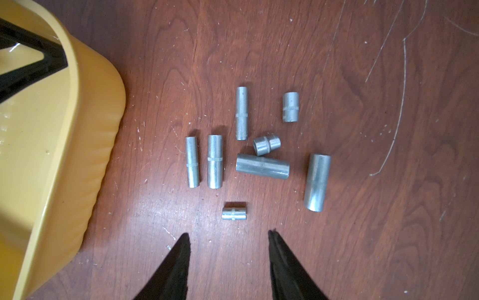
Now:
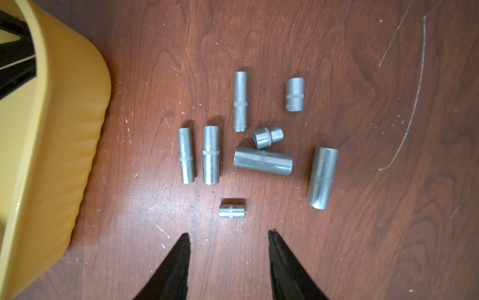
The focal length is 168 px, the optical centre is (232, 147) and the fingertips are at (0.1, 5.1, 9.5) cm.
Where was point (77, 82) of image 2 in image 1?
[99, 99]
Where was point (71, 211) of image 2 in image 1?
[85, 213]
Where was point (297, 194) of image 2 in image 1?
[294, 197]
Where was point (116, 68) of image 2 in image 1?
[130, 83]
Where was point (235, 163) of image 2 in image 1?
[237, 169]
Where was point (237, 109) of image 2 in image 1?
[239, 120]
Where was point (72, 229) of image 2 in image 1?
[84, 231]
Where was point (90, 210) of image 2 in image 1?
[101, 213]
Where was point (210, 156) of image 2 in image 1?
[214, 163]
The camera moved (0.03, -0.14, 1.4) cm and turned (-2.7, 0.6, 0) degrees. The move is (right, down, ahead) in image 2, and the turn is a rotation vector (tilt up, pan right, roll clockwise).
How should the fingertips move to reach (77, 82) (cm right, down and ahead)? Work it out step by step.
In image 1: (99, 99)
Lens distortion: small
With the camera's turn undone = (99, 99) rotated by (2.7, -0.6, 0) degrees = (94, 90)
Disparity in x = 94 − 77 = 17 px
Pixels from centre = 94 − 232 = -138 px
Depth = (focal length × move right − pixels from centre × move ahead) ÷ disparity = (168 × 0.03 − (-138) × 1.4) ÷ 17 = (5.04 − (-193.2)) ÷ 17 = 198.24 ÷ 17 = 11.7 cm
Right of the camera ≈ -10.9 cm
Down from the camera ≈ -4.2 cm
From the fingertips = (right, down, depth) − fingertips = (-10.9, -4.2, 11.7) − (0.1, 5.1, 9.5) = (-11.0, -9.3, 2.2) cm
Between the fingers? no
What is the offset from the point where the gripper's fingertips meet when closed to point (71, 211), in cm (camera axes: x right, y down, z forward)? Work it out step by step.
In image 1: (85, 213)
Lens distortion: small
With the camera's turn undone = (85, 213) rotated by (2.7, -0.6, 0) degrees = (84, 205)
Disparity in x = 84 − 71 = 13 px
Pixels from centre = 84 − 232 = -148 px
Depth = (focal length × move right − pixels from centre × move ahead) ÷ disparity = (168 × 0.03 − (-148) × 1.4) ÷ 13 = (5.04 − (-207.2)) ÷ 13 = 212.24 ÷ 13 = 16.3 cm
Right of the camera ≈ -15.7 cm
Down from the camera ≈ 5.7 cm
From the fingertips = (right, down, depth) − fingertips = (-15.7, 5.7, 16.3) − (0.1, 5.1, 9.5) = (-15.8, 0.6, 6.8) cm
Between the fingers? no
